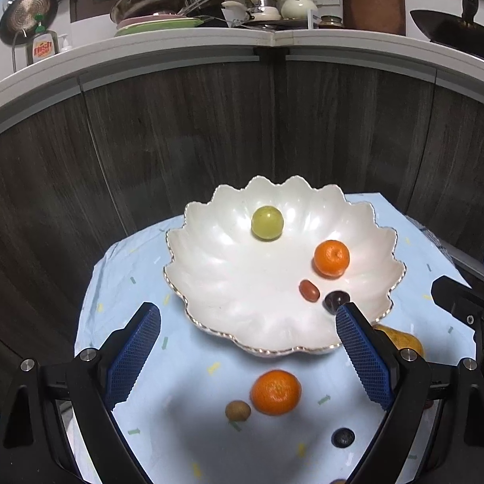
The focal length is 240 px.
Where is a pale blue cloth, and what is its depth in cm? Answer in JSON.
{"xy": [188, 369], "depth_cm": 22.1}
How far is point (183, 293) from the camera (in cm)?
23.2
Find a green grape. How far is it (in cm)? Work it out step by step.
Pixel: (267, 223)
Opposite edges: (267, 205), (267, 241)
Span in the image = 241 - 205 = 36 px
Physical span ≈ 5.1 cm
Distance = focal length * physical span / span in the image = 240 * 5.1 / 36 = 34.0 cm
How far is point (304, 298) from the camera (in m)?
0.275
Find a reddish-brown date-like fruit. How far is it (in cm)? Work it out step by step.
Pixel: (309, 290)
Opposite edges: (299, 283), (318, 299)
Span in the image = sqrt((318 - 299)^2 + (299 - 283)^2) = 25 px
Physical span ≈ 2.9 cm
Distance = focal length * physical span / span in the image = 240 * 2.9 / 25 = 27.8 cm
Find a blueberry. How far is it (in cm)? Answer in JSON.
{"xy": [343, 437], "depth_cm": 15.0}
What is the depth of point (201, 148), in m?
0.473
